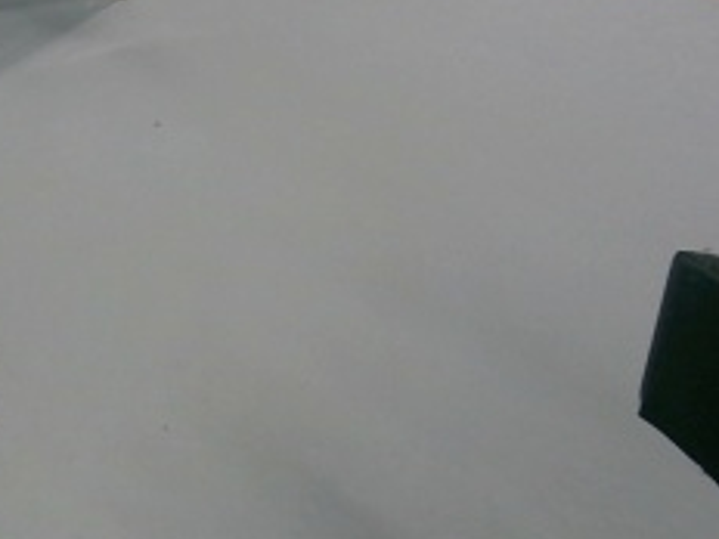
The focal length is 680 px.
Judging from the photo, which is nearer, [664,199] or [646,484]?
[646,484]

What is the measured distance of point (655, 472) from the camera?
0.169 m

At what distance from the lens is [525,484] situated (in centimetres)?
16.7

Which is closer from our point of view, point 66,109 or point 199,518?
point 199,518

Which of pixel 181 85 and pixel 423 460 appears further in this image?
pixel 181 85

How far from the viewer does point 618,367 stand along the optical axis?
0.625 feet

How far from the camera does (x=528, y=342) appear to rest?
0.643ft

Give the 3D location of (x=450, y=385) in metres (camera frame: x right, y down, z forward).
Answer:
(0.024, 0.031, 0.186)

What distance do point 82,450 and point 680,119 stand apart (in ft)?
0.780

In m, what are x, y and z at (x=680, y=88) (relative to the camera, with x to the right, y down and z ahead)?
(0.122, -0.070, 0.282)

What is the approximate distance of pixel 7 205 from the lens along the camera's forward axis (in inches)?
9.55

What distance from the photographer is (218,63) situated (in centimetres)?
30.9

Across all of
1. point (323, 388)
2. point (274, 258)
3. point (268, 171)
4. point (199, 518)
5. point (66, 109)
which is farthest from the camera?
point (66, 109)

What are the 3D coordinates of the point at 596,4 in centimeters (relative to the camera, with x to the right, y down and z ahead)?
(10.7, -12.2, 33.2)

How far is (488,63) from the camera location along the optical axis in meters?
0.299

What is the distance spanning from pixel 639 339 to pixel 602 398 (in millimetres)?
24

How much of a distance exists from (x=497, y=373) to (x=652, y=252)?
0.069 m

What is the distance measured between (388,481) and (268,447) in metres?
0.032

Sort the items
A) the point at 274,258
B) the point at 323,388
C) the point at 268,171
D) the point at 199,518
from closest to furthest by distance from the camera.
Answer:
1. the point at 199,518
2. the point at 323,388
3. the point at 274,258
4. the point at 268,171

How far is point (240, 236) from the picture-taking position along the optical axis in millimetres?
228

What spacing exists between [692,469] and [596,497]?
0.024 m

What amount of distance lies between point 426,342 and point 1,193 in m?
0.174

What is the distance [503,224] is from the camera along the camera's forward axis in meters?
0.231
